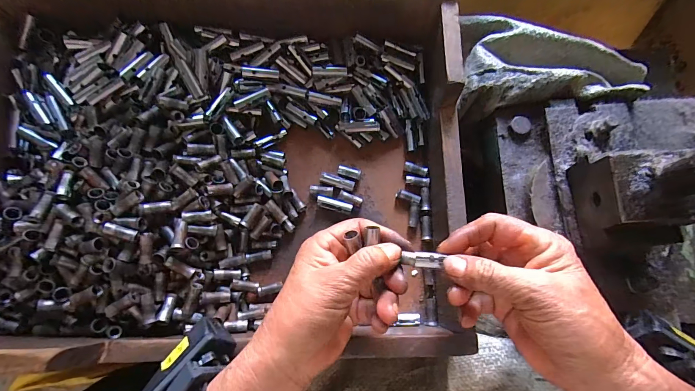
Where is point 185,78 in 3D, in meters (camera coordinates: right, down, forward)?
(-0.152, -0.110, 0.312)

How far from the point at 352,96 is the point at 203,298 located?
0.804 ft

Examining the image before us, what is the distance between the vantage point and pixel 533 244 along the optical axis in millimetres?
222

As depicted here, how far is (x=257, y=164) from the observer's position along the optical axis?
0.345 m

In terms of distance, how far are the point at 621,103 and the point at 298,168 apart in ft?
1.048

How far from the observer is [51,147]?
1.017 feet

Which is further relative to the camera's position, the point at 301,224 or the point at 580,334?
the point at 301,224

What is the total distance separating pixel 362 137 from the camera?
356 mm

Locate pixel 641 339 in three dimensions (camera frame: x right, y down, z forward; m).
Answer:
(0.198, 0.097, 0.223)

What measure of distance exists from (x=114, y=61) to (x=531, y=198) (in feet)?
1.381

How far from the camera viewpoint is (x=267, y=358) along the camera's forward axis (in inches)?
8.19

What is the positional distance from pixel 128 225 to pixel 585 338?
0.335 meters

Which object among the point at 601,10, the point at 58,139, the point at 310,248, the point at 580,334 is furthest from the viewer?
the point at 601,10

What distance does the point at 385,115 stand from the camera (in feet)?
1.139

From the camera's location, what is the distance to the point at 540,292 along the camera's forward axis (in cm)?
19.7

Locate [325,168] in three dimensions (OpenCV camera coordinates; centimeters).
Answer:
(-2.4, -2.9, 35.8)

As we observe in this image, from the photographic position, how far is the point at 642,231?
0.238 metres

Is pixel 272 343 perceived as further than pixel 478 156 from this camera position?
No

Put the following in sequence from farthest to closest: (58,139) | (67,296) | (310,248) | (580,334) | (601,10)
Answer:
(601,10) → (58,139) → (67,296) → (310,248) → (580,334)

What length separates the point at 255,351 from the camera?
213mm

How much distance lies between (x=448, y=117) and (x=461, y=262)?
150mm

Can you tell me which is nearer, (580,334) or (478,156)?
(580,334)

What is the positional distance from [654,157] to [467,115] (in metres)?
0.171
